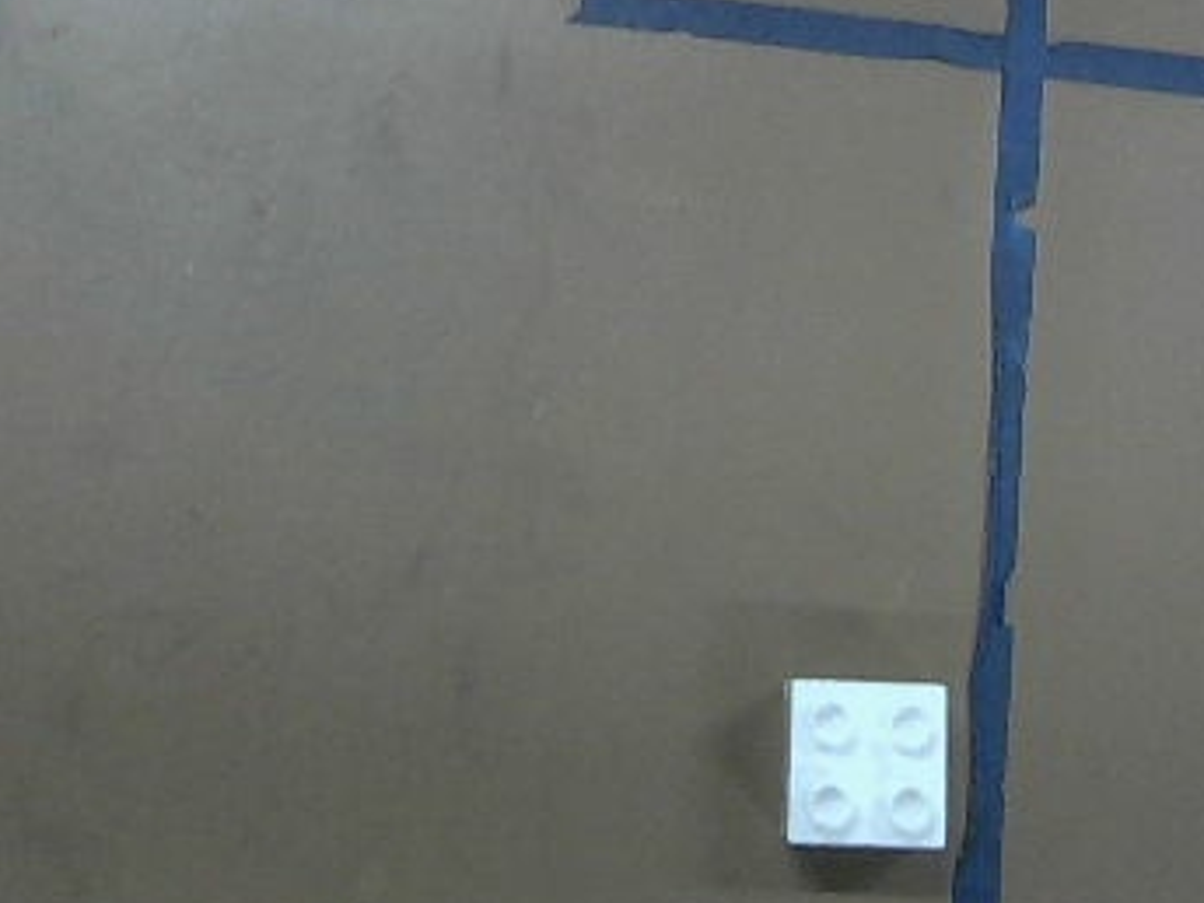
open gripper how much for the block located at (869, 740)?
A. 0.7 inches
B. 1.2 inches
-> B
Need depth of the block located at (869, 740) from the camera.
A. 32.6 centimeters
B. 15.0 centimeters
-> A
